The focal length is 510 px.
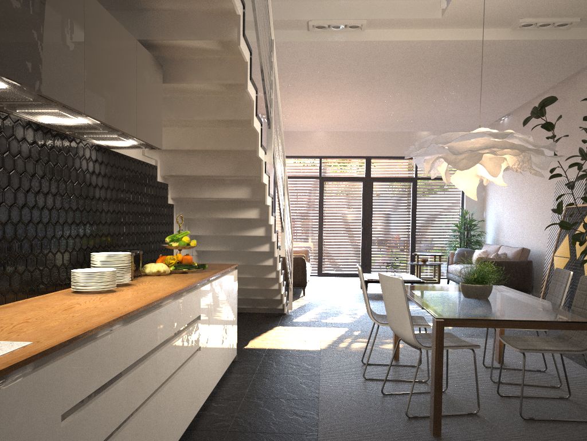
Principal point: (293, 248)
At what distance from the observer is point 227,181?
4.48 m

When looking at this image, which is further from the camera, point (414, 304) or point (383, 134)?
point (383, 134)

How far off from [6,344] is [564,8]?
5.98m

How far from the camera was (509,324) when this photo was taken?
9.89 feet

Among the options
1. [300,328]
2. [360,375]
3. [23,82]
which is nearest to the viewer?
[23,82]

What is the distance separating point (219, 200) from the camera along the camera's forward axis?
15.7 ft

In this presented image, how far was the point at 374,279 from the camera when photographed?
29.6 feet

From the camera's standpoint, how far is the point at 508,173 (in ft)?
34.0

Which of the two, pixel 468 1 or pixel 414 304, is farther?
pixel 414 304

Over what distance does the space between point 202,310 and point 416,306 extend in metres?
5.28

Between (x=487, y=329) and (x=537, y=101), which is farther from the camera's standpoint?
(x=537, y=101)

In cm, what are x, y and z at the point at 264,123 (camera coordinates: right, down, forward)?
(-66, -282, 1150)

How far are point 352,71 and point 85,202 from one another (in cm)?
521

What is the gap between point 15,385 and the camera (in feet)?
4.26

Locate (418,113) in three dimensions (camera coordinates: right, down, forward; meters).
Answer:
(2.41, -2.59, 9.76)

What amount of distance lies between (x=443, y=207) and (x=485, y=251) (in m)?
2.32

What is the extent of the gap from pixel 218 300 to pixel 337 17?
12.0ft

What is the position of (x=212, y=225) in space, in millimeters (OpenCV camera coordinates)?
(-814, -231, 5094)

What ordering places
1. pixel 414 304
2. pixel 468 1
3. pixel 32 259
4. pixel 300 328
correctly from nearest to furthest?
pixel 32 259, pixel 468 1, pixel 300 328, pixel 414 304

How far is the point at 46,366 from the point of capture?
144cm

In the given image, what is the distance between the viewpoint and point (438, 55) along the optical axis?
6.44 meters

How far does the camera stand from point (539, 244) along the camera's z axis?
885 centimetres

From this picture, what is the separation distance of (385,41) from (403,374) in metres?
3.89
